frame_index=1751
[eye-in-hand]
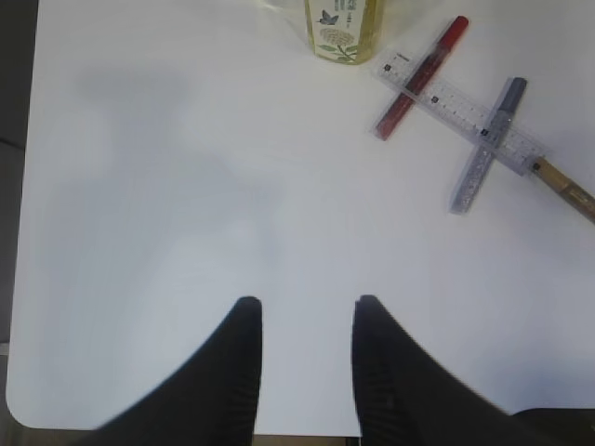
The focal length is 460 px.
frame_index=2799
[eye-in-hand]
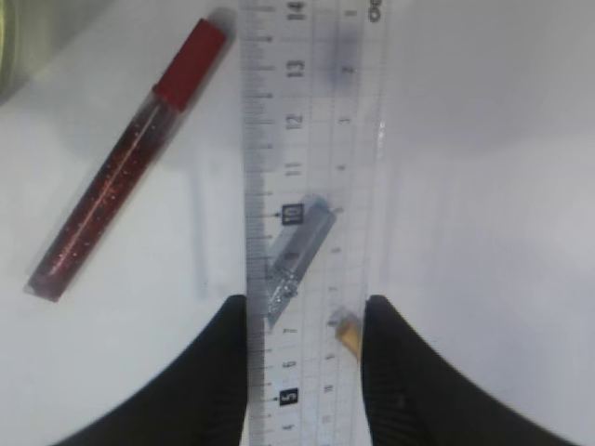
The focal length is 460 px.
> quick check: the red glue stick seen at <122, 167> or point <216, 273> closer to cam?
The red glue stick seen at <122, 167>
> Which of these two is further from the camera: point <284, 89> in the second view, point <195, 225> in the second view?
Point <195, 225> in the second view
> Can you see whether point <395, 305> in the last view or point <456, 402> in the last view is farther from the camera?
Point <395, 305> in the last view
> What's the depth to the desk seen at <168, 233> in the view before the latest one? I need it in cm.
Approx. 41.2 cm
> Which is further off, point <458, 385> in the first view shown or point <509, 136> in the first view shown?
Point <509, 136> in the first view shown
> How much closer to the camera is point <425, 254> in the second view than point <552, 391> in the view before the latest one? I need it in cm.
15.9 cm
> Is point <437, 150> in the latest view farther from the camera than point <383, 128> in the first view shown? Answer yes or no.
No
